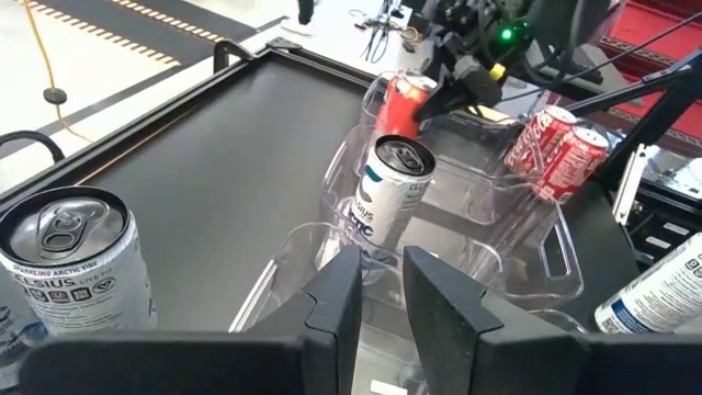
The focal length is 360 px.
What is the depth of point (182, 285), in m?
0.337
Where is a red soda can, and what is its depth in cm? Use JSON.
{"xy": [578, 154], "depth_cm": 54.1}
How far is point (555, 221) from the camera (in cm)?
39.4
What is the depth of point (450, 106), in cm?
43.1
